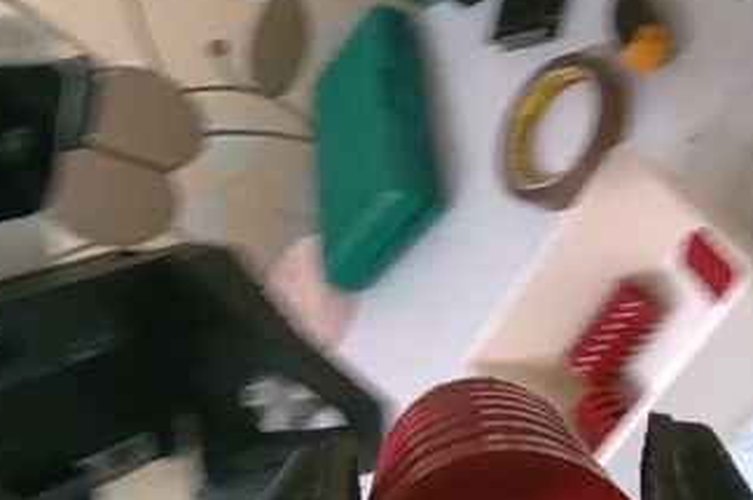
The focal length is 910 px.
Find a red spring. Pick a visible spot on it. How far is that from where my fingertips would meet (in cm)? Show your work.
Where the fingertips would meet: pixel (490, 480), depth ≈ 9.6 cm
Red spring: pixel (611, 339), depth ≈ 45.5 cm
Forward = object depth - fingertip depth = 45.5 - 9.6 = 35.9 cm
Right of the fingertips ≈ 6.4 cm
Down from the fingertips ≈ 5.4 cm
Distance = sqrt(forward^2 + right^2 + down^2) = sqrt(35.9^2 + 6.4^2 + 5.4^2) = 36.9 cm
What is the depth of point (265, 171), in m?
0.827
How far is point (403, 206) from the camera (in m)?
0.646
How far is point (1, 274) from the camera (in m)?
0.207
